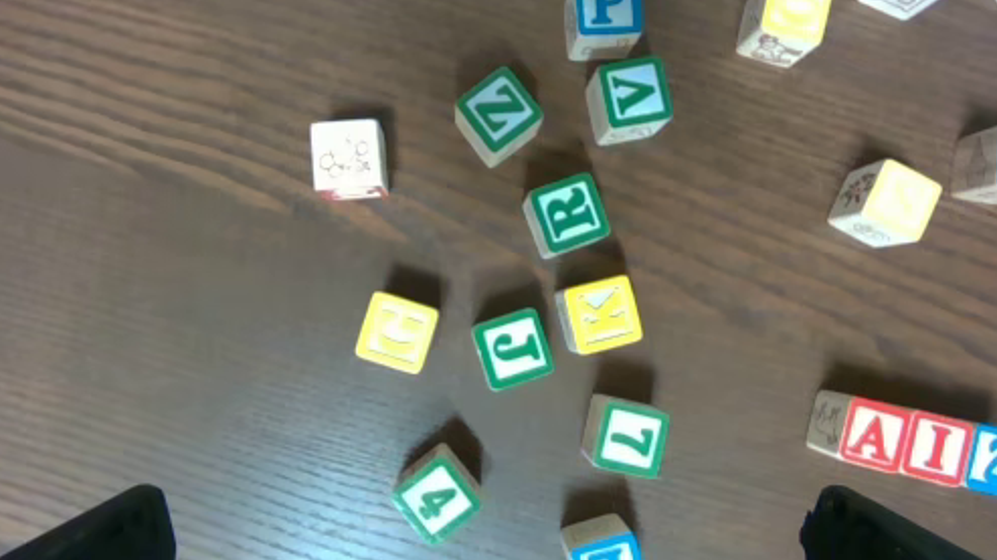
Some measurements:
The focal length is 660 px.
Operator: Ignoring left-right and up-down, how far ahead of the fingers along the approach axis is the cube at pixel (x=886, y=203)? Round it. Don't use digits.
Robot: nine inches
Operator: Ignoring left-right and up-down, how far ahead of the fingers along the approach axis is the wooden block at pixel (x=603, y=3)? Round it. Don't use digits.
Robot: ten inches
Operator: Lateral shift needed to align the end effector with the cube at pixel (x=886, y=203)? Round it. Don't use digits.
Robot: seven inches right
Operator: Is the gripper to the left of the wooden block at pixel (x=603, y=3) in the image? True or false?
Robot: true
